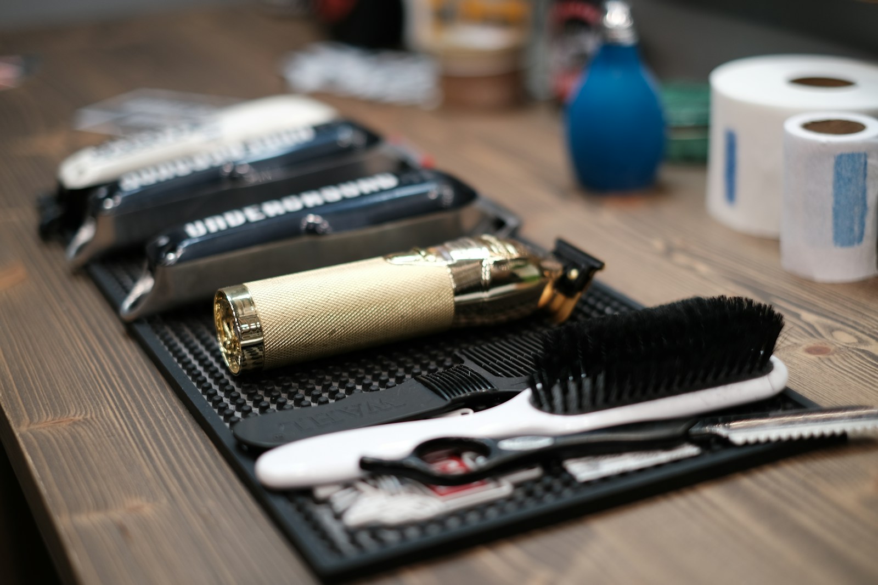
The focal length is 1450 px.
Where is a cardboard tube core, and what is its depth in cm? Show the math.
Location: (823, 81)
Opposite edges: (789, 80), (854, 84)
Span in pixels = √((854 - 789)² + (84 - 80)²) = 65 px
True span ≈ 3.4 cm
Distance = focal length × true span / span in pixels = 1450 × 3.4 / 65 = 75.8 cm
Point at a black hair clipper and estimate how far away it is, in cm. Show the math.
Location: (309, 232)
Opposite edges: (123, 302), (516, 219)
Span in pixels = √((516 - 123)² + (302 - 219)²) = 402 px
True span ≈ 19.4 cm
Distance = focal length × true span / span in pixels = 1450 × 19.4 / 402 = 70.0 cm
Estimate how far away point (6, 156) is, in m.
0.958
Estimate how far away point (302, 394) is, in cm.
60.2
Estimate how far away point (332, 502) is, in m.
0.530
